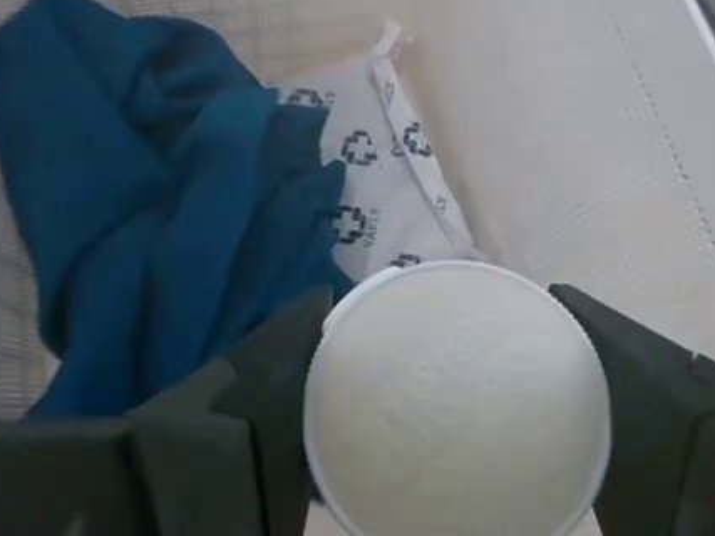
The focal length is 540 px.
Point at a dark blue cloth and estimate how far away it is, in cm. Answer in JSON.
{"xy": [151, 185], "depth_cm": 24.0}
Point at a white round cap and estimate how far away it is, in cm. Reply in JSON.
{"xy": [456, 394], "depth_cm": 7.9}
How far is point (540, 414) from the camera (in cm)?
7.8
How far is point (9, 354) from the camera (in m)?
0.257
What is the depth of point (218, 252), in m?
0.223
